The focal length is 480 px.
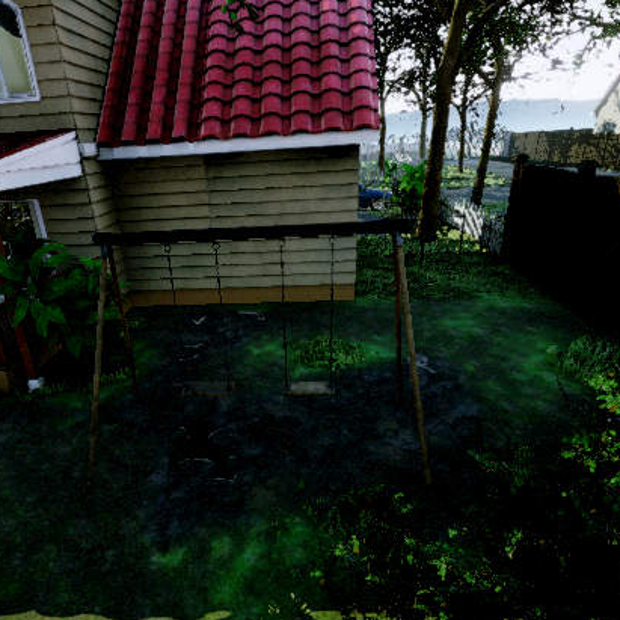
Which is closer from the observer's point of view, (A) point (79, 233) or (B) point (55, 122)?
(B) point (55, 122)

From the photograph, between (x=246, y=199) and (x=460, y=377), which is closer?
(x=460, y=377)

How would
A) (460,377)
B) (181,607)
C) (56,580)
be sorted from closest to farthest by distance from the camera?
1. (181,607)
2. (56,580)
3. (460,377)

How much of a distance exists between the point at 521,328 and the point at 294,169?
16.7ft

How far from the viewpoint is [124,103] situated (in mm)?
9760

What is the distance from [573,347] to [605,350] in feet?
1.78

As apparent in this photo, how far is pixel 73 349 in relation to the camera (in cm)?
648

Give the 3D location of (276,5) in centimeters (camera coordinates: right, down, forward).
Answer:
(-76, -607, 1070)

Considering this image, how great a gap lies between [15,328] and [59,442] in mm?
1633

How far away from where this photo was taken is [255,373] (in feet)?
24.3

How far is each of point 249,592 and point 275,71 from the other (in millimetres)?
9169

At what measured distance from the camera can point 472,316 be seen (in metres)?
9.32

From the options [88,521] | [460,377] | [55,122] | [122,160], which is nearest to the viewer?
[88,521]

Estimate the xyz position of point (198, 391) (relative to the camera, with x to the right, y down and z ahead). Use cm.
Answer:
(-130, 95, 540)

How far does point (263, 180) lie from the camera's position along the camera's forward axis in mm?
9951

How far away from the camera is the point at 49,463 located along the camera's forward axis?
17.0 feet

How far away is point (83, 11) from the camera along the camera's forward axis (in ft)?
30.2

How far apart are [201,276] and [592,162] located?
753cm

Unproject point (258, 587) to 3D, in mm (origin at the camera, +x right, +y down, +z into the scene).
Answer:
(-407, 2209, 3557)

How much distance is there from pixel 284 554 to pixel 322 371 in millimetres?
3752

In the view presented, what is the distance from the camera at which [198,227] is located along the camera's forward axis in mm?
10206

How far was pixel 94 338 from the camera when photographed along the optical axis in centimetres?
660

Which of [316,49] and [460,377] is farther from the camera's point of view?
[316,49]
